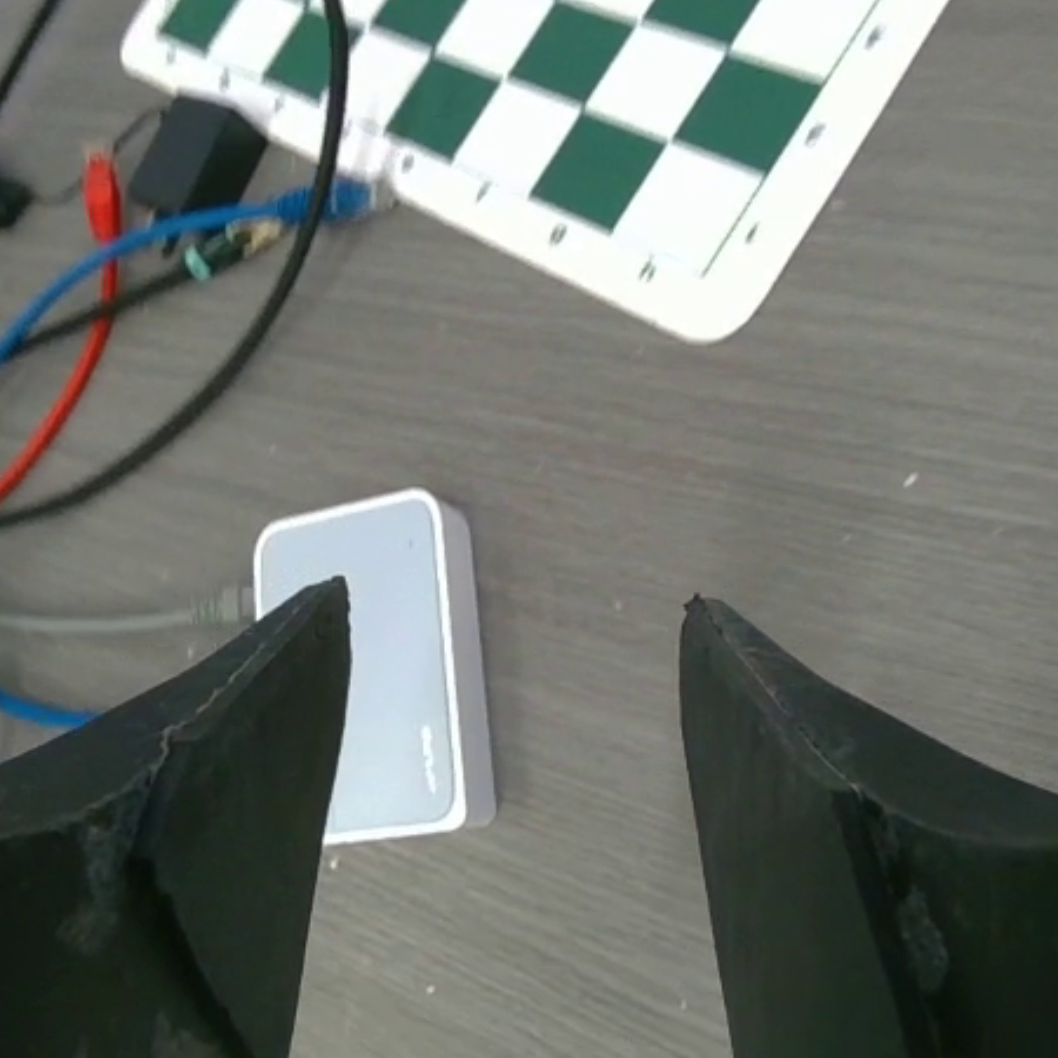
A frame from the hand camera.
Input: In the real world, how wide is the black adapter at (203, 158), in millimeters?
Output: Around 42 mm across.
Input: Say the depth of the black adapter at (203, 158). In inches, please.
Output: About 15.3 in.
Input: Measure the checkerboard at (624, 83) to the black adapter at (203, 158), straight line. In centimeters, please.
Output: Best guess: 16.3 cm.
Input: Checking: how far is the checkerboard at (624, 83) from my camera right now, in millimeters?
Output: Roughly 353 mm from the viewpoint.
